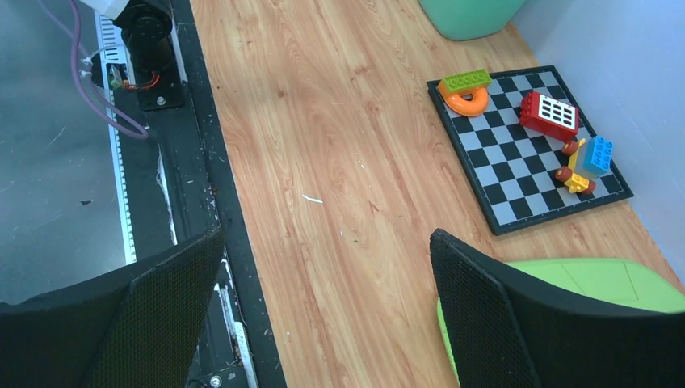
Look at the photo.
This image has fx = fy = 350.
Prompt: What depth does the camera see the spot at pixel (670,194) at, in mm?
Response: Approximately 603 mm.

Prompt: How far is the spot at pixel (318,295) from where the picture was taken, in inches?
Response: I'd say 19.7 in.

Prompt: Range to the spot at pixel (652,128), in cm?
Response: Looks like 60.7 cm.

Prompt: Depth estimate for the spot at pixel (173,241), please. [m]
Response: Roughly 0.492 m from the viewpoint.

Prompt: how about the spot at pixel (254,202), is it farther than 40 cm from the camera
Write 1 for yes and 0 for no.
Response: 1

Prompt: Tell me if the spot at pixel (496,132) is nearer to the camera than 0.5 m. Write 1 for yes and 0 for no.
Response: 0

